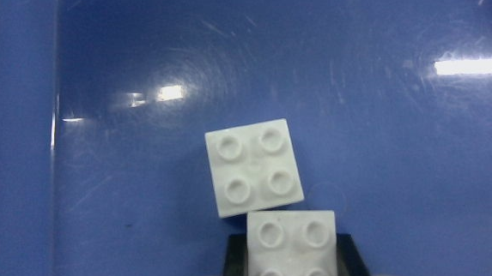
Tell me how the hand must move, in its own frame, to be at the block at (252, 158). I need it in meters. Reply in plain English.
It needs 0.015 m left, 0.043 m up and 0.006 m back.
